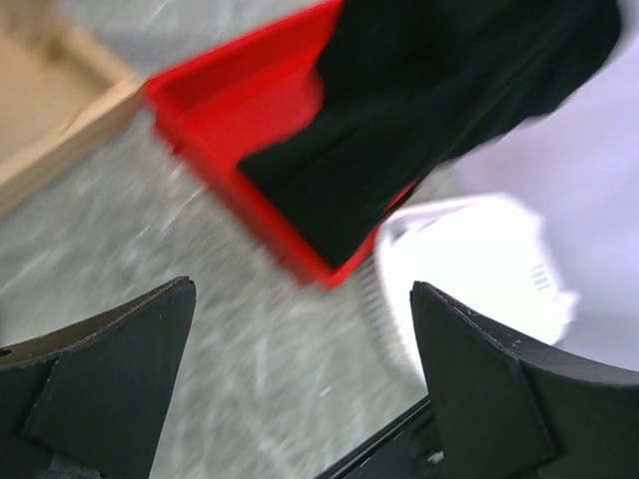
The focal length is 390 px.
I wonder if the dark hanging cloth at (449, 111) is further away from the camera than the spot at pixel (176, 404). No
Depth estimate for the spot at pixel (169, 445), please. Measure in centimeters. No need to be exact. 36 centimeters
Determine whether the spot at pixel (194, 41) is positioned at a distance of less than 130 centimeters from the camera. Yes
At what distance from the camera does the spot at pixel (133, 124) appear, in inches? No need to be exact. 18 inches
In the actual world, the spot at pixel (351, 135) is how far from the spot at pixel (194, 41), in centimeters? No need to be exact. 35 centimeters
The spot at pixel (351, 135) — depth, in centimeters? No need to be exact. 32 centimeters
